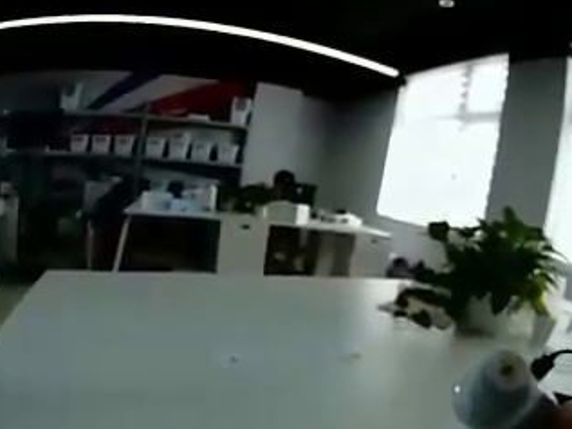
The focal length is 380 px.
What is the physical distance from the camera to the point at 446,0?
7.899 feet

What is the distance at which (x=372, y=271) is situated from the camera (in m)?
3.48

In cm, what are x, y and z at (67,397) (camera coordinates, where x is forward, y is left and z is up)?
(42.6, 31.8, -22.8)

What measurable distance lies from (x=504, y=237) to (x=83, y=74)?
19.056ft

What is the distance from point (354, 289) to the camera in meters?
1.24

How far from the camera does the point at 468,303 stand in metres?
0.85

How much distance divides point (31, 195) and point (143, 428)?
5.33 m

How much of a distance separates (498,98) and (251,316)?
3.34m

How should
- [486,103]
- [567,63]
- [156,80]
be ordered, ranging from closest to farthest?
[567,63] → [486,103] → [156,80]

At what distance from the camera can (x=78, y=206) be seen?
4766 millimetres

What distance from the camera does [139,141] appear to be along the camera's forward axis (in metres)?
5.09

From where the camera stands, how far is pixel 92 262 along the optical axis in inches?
145.34

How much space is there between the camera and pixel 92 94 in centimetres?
495.5

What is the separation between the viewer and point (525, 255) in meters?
0.87

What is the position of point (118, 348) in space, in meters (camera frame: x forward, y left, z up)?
(0.600, 0.305, -0.217)

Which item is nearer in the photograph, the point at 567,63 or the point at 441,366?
the point at 441,366

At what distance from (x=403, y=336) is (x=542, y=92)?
2.81m

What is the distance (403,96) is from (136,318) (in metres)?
4.49

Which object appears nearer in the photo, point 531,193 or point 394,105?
point 531,193

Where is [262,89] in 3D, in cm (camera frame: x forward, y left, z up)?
(567.5, 40.0, 194.5)

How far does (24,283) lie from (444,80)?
501.1cm

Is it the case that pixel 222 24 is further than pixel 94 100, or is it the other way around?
pixel 94 100

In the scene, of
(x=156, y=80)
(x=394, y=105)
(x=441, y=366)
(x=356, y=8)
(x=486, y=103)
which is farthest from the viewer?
(x=156, y=80)
